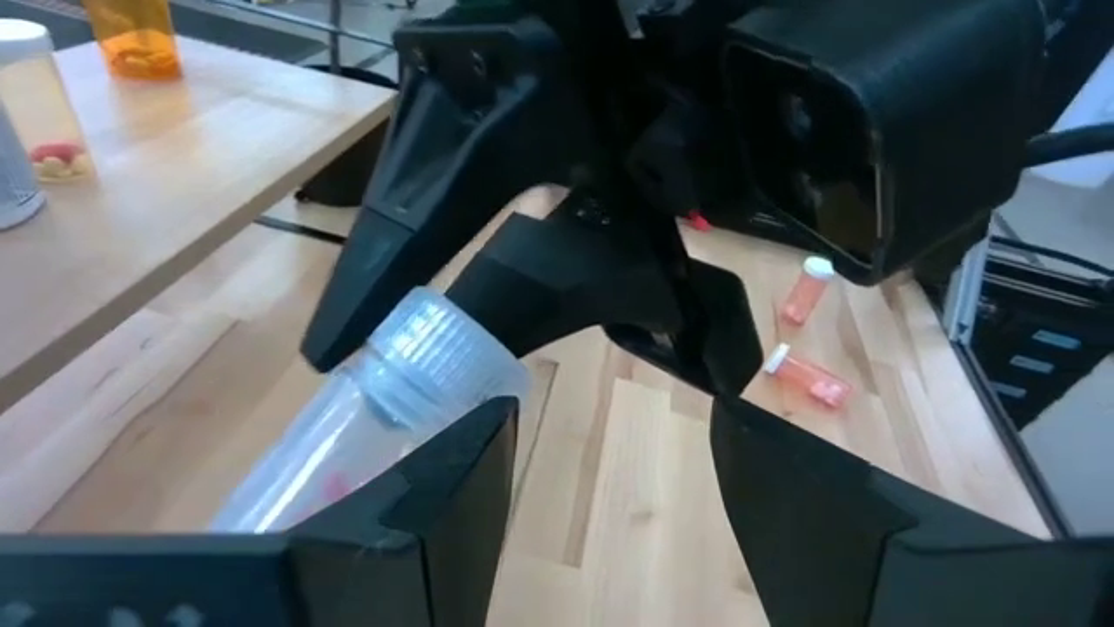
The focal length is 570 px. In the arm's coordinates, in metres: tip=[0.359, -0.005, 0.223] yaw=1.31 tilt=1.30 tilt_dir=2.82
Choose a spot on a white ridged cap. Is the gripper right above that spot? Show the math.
White ridged cap: at (409, 373)
Where the gripper would land: below the image
Error right in the image ≈ -0.040 m
Error up in the image ≈ 0.006 m
Image right, in the arm's axes = (cos(yaw), sin(yaw)) = (cos(1.31), sin(1.31)) = (0.258, 0.966)
Image up, in the arm's axes = (-sin(yaw), cos(yaw)) = (-0.966, 0.258)
Move = error right · image right + error up · image up = -0.040 · (0.258, 0.966) + 0.006 · (-0.966, 0.258) = (-0.016, -0.037) m
Target = tip + move = (0.359, -0.005) + (-0.016, -0.037) = (0.343, -0.042) m
Distance to move = √((-0.016)² + (-0.037)²) = 0.040 m
Lined up (within 0.02 m)? 0.040 ≥ 0.02, so no
